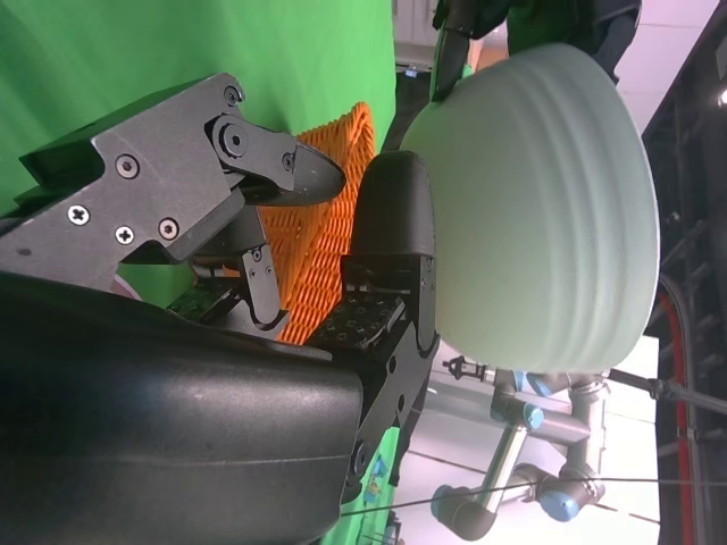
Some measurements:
**I need the depth offset of the surface at (x=698, y=261) relative to the surface at (x=515, y=481), please.
1) 2.23m 2) 1.58m**
1)

**Tell me how far into the scene the surface at (x=484, y=426) sits, measured from the camera.
1) 0.84m 2) 0.57m 3) 1.83m 4) 1.24m**
3)

**How far back from the lens is the surface at (x=361, y=161)?
1) 0.30m 2) 0.45m 3) 0.21m**
2)

**Depth-wise, the surface at (x=88, y=450) or the surface at (x=27, y=135): which comes first?
1) the surface at (x=88, y=450) 2) the surface at (x=27, y=135)**
1)

**How far off is the surface at (x=687, y=220) from whoever took this picture?
1) 3.99m 2) 1.85m 3) 8.60m**
1)

